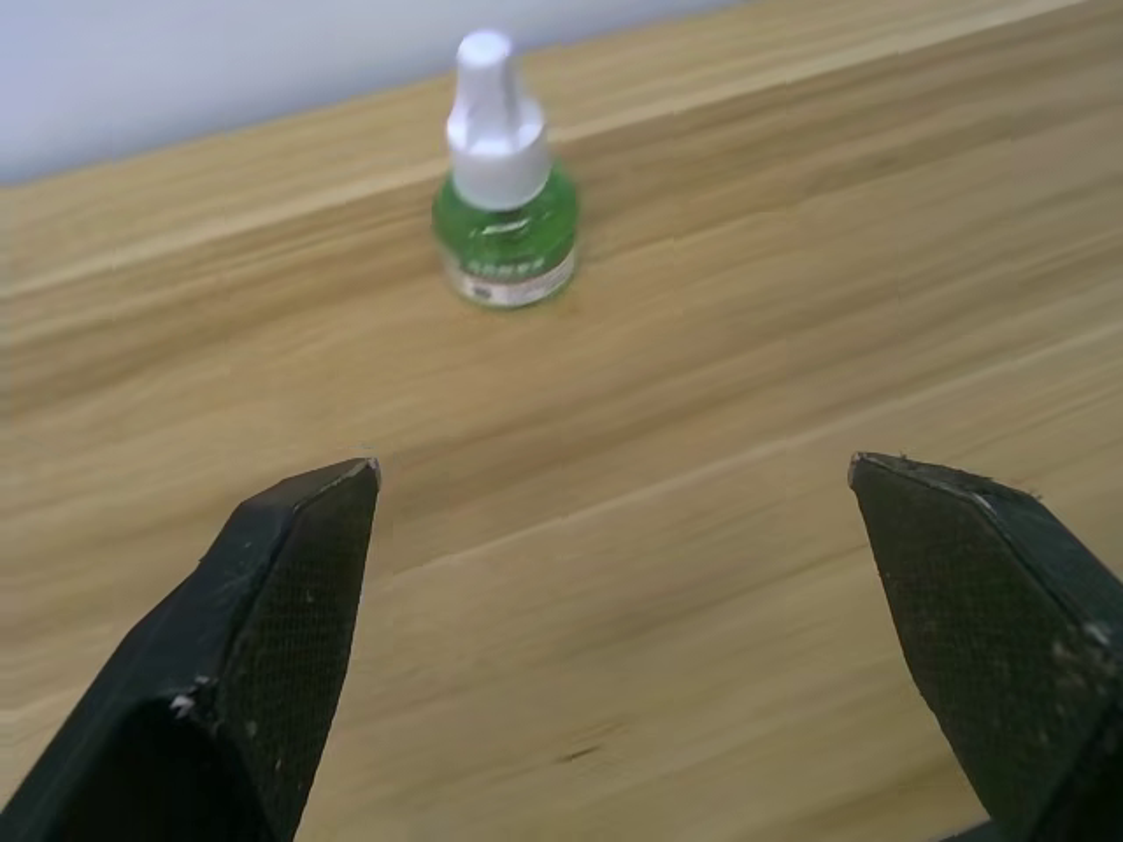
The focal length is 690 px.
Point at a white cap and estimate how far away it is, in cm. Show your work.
Location: (497, 127)
Endpoints: (482, 32), (507, 209)
Apparent span = sqrt((507 - 482)^2 + (209 - 32)^2) = 179 px
Actual span: about 4.4 cm
Depth = focal length * actual span / apparent span = 690 * 4.4 / 179 = 17.0 cm
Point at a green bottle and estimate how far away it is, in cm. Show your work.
Location: (504, 206)
Endpoints: (505, 37), (505, 307)
Apparent span = 307 - 37 = 270 px
Actual span: about 7.7 cm
Depth = focal length * actual span / apparent span = 690 * 7.7 / 270 = 19.7 cm
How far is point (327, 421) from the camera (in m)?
0.209
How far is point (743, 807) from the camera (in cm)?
15.2
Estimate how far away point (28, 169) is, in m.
0.250
